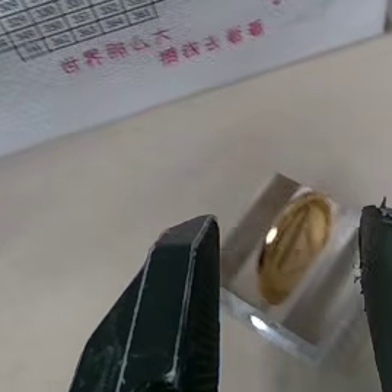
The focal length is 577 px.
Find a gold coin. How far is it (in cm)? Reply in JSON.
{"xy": [296, 245], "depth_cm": 12.4}
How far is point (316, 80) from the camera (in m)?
0.16
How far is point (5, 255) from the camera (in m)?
0.14
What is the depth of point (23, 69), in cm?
13.9
